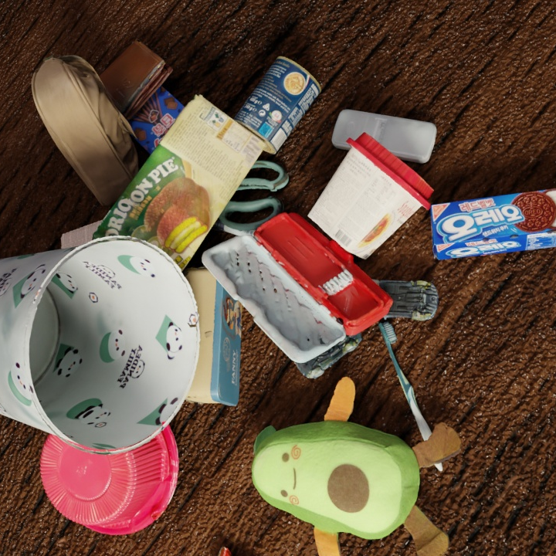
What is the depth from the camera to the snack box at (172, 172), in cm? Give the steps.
Opposite edges: (201, 95), (98, 238)
Actual span across the view ≈ 22.5 cm
Apparent span = √((201 − 98)² + (238 − 95)²) = 176 px
Focal length ≈ 710 px
Depth = focal length × actual span / apparent span = 710 × 22.5 / 176 = 90.8 cm
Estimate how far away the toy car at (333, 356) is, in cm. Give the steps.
Opposite edges: (298, 370), (362, 337)
Actual span across the view ≈ 8.9 cm
Apparent span = √((362 − 298)² + (370 − 337)²) = 72 px
Depth = focal length × actual span / apparent span = 710 × 8.9 / 72 = 87.8 cm
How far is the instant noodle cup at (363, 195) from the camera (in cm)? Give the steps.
Opposite edges: (347, 140), (429, 208)
Actual span across the view ≈ 13.3 cm
Apparent span = √((429 − 347)² + (208 − 140)²) = 107 px
Depth = focal length × actual span / apparent span = 710 × 13.3 / 107 = 88.3 cm
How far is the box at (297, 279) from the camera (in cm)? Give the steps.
Opposite edges: (236, 236), (335, 345)
Actual span across the view ≈ 18.0 cm
Apparent span = √((335 − 236)² + (345 − 236)²) = 147 px
Depth = focal length × actual span / apparent span = 710 × 18.0 / 147 = 86.9 cm
